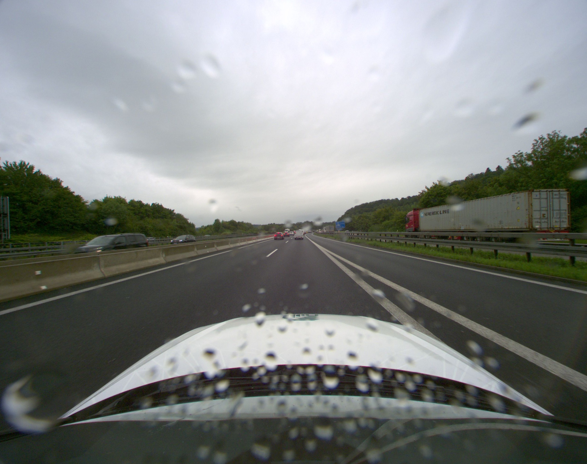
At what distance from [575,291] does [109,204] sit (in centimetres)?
6708

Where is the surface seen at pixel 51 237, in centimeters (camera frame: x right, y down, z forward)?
(-4483, 114, 4000)

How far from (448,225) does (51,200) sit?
62.2 metres

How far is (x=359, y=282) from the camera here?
6.37 meters

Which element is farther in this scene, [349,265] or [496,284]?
[349,265]

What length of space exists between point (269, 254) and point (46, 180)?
54675mm

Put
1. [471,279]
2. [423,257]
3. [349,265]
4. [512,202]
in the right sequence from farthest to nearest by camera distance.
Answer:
[512,202] > [423,257] > [349,265] > [471,279]

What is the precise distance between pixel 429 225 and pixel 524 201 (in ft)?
33.1

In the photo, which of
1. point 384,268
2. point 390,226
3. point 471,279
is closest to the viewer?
point 471,279

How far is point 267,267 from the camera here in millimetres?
9513

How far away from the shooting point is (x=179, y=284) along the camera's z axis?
662cm

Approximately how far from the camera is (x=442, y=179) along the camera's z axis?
39.9 metres

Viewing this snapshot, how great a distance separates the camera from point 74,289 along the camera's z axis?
6.23 meters

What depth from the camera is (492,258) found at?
949 cm

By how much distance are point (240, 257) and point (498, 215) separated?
18.7 meters

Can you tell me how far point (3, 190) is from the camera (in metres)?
34.7

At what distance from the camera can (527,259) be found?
8.56 metres

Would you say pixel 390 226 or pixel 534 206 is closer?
pixel 534 206

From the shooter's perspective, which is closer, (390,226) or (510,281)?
(510,281)

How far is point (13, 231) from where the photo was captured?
35802 mm

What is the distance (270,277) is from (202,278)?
2.27 metres

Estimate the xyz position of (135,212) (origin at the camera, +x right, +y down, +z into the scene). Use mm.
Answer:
(-49886, -5499, 67606)

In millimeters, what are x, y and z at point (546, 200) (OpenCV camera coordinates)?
(14857, -1796, 13100)
